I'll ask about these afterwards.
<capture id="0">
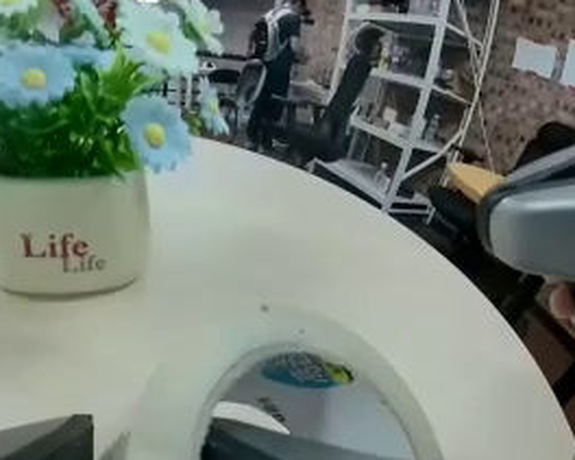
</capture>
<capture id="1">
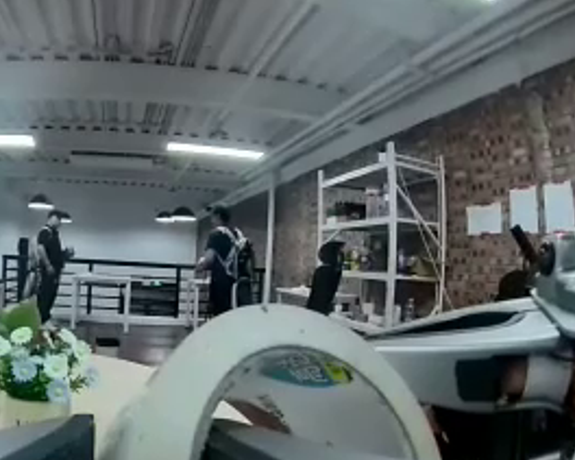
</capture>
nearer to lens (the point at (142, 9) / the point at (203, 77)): the point at (142, 9)
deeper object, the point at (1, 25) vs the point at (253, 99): the point at (253, 99)
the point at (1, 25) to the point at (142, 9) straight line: 1.230m
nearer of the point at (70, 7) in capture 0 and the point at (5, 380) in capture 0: the point at (5, 380) in capture 0
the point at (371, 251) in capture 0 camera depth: 0.362m
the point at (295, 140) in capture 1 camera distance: 4.146m
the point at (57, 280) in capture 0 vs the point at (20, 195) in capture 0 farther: the point at (57, 280) in capture 0
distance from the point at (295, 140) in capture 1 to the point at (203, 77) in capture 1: 1.411m
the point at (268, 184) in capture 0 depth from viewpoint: 0.456m
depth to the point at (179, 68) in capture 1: 3.014m
